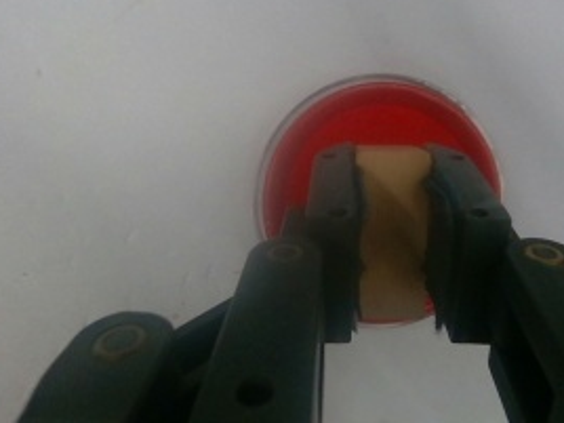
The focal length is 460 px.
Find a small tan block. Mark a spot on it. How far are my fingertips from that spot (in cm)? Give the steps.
Where the fingertips would meet: pixel (386, 196), depth: about 11.2 cm
Small tan block: pixel (394, 224), depth: about 10.0 cm
Ahead = object depth - fingertip depth = 10.0 - 11.2 = -1.2 cm
Right of the fingertips: about 0.1 cm
Down from the fingertips: about 0.5 cm
Straight-line distance = sqrt(ahead^2 + right^2 + down^2) = sqrt((-1.2)^2 + 0.1^2 + 0.5^2) = 1.3 cm
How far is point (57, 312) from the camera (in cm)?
14.6
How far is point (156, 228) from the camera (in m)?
0.149
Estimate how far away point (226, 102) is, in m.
0.149
